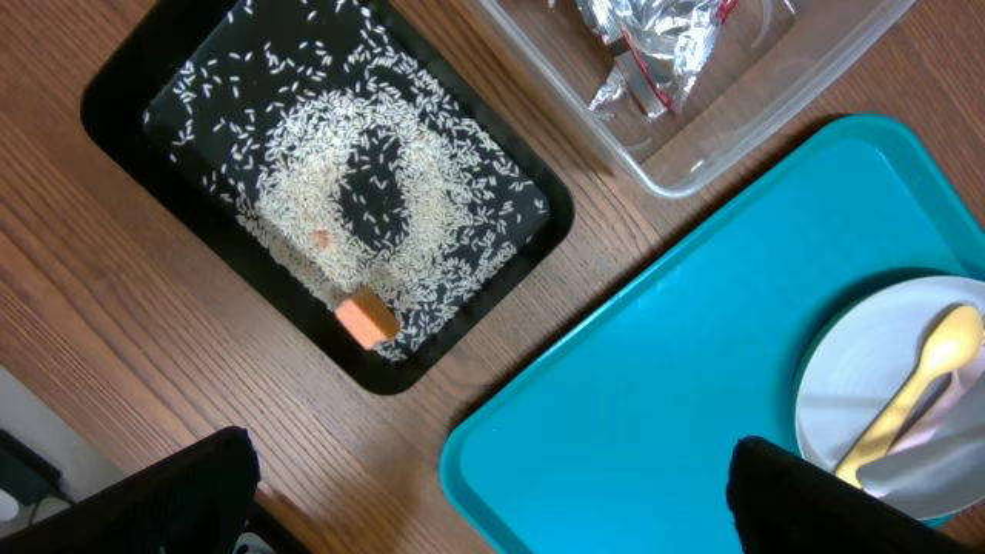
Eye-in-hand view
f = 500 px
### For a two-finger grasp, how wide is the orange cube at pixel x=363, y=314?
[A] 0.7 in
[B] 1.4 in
[B]

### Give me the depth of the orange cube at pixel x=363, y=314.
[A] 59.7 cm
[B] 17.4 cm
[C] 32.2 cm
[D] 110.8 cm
[C]

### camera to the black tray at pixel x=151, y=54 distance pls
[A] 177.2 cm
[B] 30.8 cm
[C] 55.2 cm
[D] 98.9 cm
[B]

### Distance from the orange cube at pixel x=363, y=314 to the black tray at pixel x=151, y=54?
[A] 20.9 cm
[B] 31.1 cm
[A]

